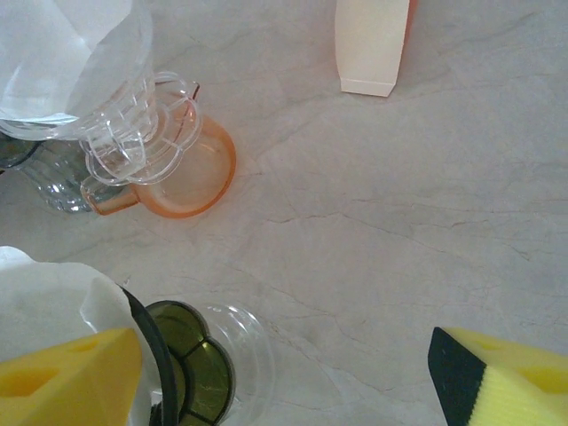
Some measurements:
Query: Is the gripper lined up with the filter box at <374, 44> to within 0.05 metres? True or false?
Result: false
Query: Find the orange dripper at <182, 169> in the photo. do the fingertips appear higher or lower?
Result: lower
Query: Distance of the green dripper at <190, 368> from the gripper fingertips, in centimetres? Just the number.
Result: 11.6
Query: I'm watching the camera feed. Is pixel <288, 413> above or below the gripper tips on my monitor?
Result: below
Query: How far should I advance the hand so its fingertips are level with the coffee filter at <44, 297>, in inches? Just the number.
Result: 1.2
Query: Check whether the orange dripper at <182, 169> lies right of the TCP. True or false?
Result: false
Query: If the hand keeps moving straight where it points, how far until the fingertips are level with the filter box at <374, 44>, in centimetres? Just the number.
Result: 26.5
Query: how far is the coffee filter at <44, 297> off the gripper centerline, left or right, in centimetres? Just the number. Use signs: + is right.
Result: -8.8
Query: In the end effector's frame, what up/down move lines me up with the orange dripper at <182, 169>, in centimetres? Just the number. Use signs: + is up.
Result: -4.1
